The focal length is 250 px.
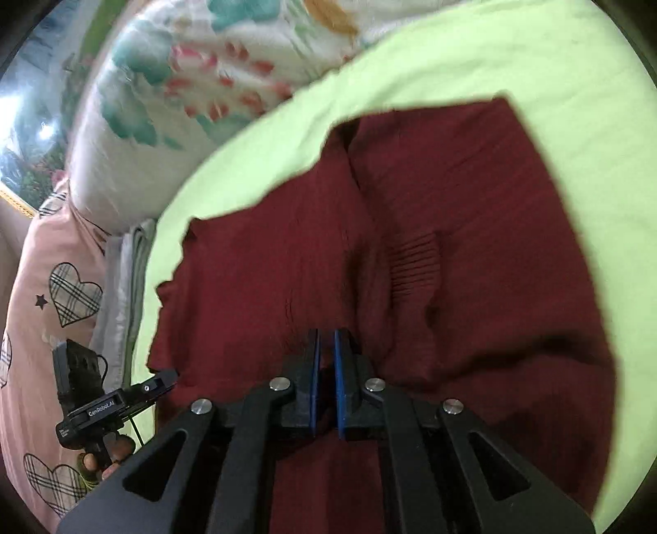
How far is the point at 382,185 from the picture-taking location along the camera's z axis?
170 millimetres

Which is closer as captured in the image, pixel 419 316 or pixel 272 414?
pixel 272 414

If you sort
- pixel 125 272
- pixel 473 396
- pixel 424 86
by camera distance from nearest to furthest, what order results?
1. pixel 473 396
2. pixel 424 86
3. pixel 125 272

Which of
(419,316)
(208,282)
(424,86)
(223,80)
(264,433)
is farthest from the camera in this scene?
(223,80)

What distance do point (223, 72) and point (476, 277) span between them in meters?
0.46

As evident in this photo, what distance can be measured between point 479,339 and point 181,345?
28.2 centimetres

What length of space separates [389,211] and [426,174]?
0.04m

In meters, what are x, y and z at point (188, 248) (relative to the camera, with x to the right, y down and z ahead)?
(-0.201, -0.032, 0.331)

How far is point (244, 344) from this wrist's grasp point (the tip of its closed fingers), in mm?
84

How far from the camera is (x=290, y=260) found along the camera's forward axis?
0.585 ft

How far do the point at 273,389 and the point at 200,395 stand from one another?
15.5 cm

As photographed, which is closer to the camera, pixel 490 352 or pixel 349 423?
pixel 349 423

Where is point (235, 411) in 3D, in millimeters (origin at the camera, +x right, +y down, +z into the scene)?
(-29, 46, 69)

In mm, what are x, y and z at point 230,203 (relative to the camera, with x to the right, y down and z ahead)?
(-135, -95, 336)

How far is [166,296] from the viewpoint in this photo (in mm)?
330

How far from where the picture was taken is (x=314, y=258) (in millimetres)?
157

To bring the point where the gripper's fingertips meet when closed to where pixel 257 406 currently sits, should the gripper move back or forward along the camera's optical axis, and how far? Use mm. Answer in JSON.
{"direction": "back", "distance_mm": 60}

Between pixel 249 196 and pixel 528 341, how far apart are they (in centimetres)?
32.2

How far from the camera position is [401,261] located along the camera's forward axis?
0.13 m

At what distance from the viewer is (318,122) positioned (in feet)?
0.88

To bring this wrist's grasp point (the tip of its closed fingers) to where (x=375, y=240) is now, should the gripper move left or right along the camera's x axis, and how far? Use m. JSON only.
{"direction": "right", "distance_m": 0.028}

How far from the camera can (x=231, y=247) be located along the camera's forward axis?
25.5 cm

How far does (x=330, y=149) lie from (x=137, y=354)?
0.55m

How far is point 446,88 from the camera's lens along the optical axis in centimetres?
16.7

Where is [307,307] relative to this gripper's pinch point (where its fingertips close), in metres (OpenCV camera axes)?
(-0.011, -0.014, 0.019)

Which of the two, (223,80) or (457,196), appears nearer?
(457,196)

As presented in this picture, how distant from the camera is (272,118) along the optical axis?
0.36 meters
